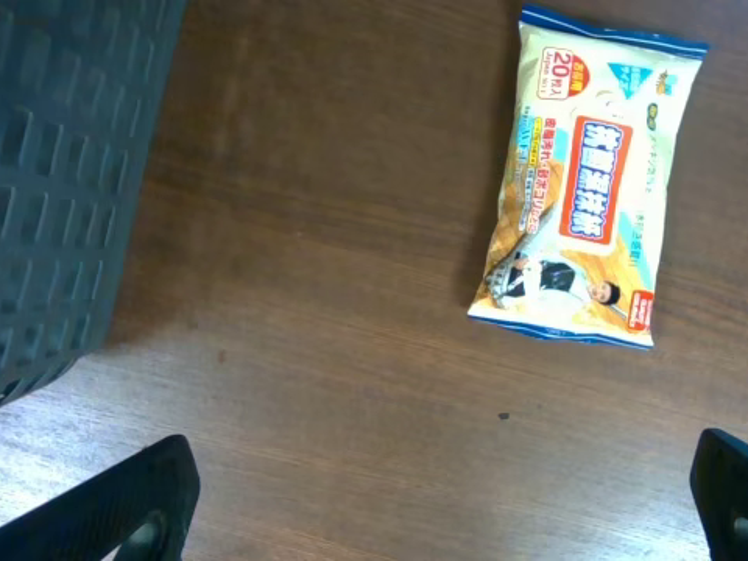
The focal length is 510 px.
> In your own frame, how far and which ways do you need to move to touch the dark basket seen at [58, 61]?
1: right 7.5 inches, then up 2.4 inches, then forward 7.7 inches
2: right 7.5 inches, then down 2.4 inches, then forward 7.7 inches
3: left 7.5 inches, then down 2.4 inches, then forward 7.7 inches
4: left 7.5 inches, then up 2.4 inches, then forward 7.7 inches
4: left 7.5 inches, then up 2.4 inches, then forward 7.7 inches
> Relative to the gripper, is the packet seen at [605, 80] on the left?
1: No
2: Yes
1: No
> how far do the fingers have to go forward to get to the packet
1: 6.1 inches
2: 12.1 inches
2: 12.1 inches
